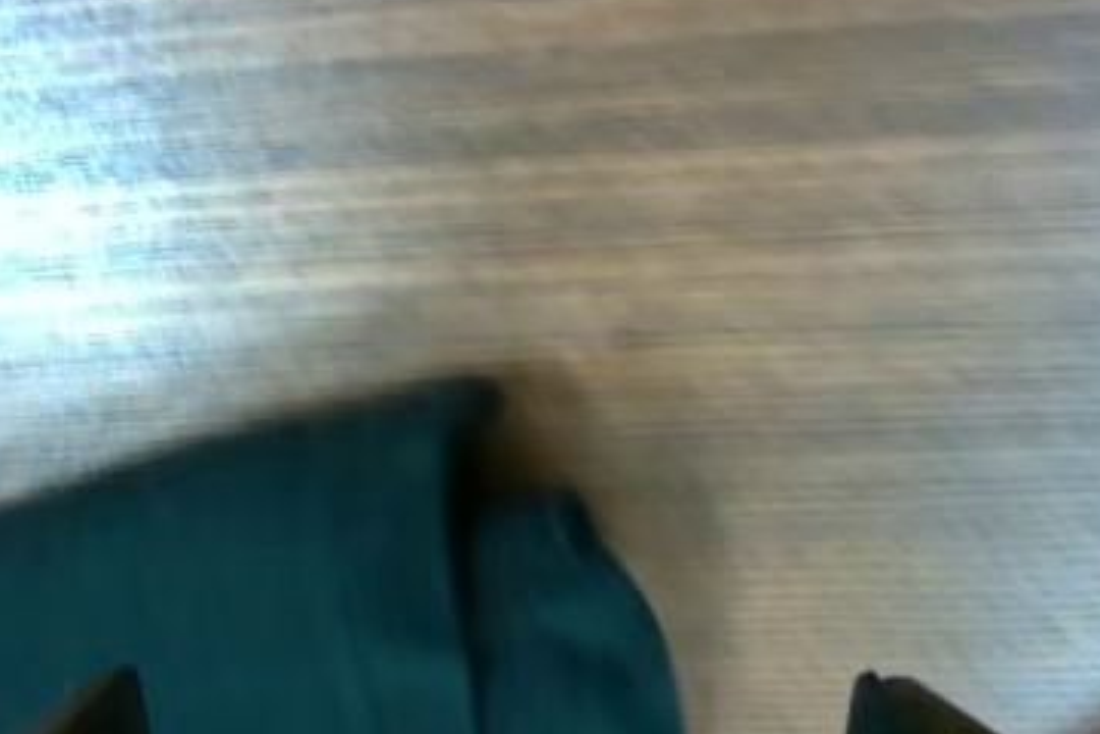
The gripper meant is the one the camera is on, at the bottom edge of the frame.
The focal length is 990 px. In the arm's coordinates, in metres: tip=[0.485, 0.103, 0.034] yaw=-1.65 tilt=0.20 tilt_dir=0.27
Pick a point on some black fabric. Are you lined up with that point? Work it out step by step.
Black fabric: pixel (389, 637)
Where the gripper would land: (540, 544)
Gap right in the picture ≈ -0.021 m
Gap up in the picture ≈ -0.015 m
Picture right, in the arm's axes = (cos(yaw), sin(yaw)) = (cos(-1.65), sin(-1.65)) = (-0.079, -0.997)
Picture up, in the arm's axes = (-sin(yaw), cos(yaw)) = (0.997, -0.079)
Move = gap right × picture right + gap up × picture up = -0.021 × (-0.079, -0.997) + (-0.015) × (0.997, -0.079) = (-0.013, 0.022) m
New position = tip + move = (0.485, 0.103) + (-0.013, 0.022) = (0.472, 0.125) m
Distance to move = √((-0.013)² + 0.022²) = 0.026 m
Lined up (within 0.02 m)? 0.026 ≥ 0.02, so no
